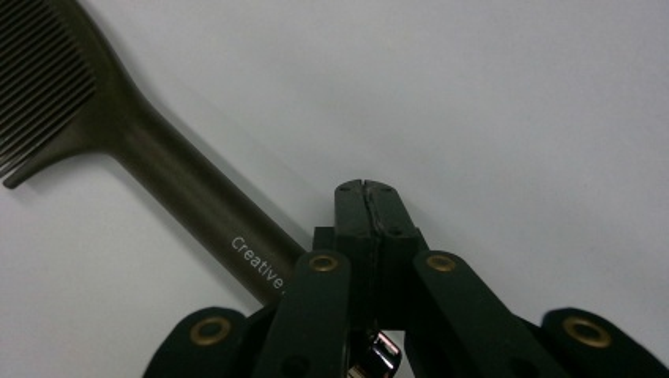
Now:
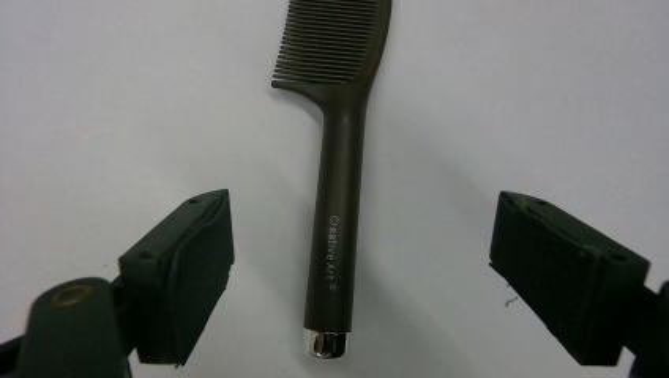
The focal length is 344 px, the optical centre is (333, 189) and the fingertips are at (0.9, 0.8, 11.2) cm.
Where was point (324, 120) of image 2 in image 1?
[114, 158]
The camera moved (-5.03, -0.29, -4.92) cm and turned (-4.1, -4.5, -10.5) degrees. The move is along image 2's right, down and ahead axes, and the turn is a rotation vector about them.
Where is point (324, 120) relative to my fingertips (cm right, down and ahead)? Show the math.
Match in image 1: (114, 158)
Lens distortion: small
Without the rotation = (114, 158) rotated by (4.1, 4.5, 10.5) degrees = (159, 99)
Disparity in x = 159 - 324 = -165 px
Pixels from centre = 159 - 333 = -174 px
Depth = (focal length * move right - pixels from centre * move ahead) / disparity = (344 * (-5.03) - (-174) * (-4.92)) / (-165) = (-1730.32 - 856.08) / (-165) = -2586.4 / (-165) = 15.7 cm
Right of the camera = (x - centre x) * depth / focal length = (324 - 333) * 15.7 / 344 = -0.4 cm
Down from the camera = (y - centre y) * depth / focal length = (120 - 189) * 15.7 / 344 = -3.1 cm
From the fingertips = (right, down, depth) - fingertips = (-0.4, -3.1, 15.7) - (0.9, 0.8, 11.2) = (-1.3, -3.9, 4.5) cm
Between the fingers? no
